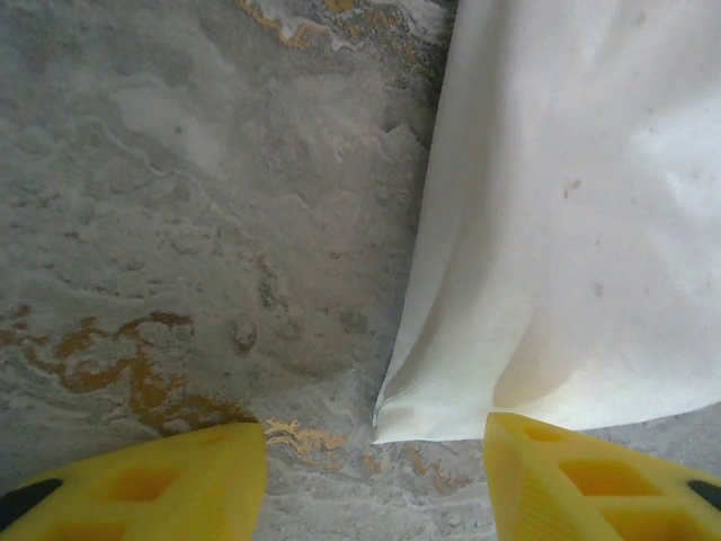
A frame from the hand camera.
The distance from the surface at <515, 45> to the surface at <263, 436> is 3.7 inches.
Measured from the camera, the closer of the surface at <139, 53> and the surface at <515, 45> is the surface at <139, 53>.
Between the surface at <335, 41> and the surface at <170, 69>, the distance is 1.1 inches.
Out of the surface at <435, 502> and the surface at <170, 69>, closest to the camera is the surface at <170, 69>.
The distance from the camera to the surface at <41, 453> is 2.7 inches.
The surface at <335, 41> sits 2.9 inches from the camera.
